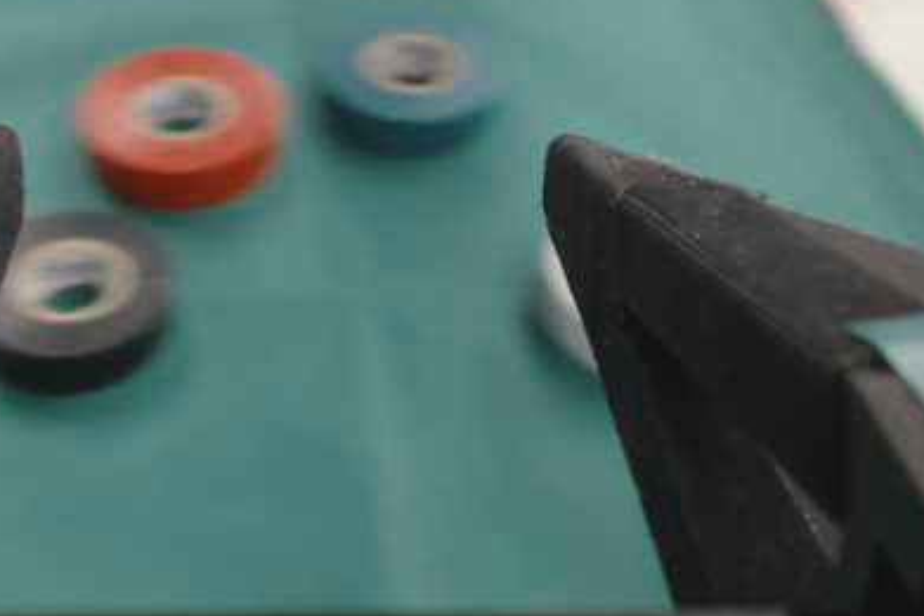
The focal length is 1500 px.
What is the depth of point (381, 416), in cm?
47.7
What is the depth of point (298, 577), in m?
0.431
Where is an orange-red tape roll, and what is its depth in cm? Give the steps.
Location: (178, 123)
Edges: (79, 128), (282, 128)
Size in the image = 282 - 79 = 203 px
True size ≈ 7.5 cm
Depth = focal length · true size / size in the image = 1500 · 7.5 / 203 = 55.4 cm
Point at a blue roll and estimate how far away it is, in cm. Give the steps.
Location: (405, 88)
Edges: (324, 98), (491, 82)
Size in the image = √((491 - 324)² + (98 - 82)²) = 168 px
True size ≈ 6.6 cm
Depth = focal length · true size / size in the image = 1500 · 6.6 / 168 = 58.9 cm
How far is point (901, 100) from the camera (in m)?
0.611
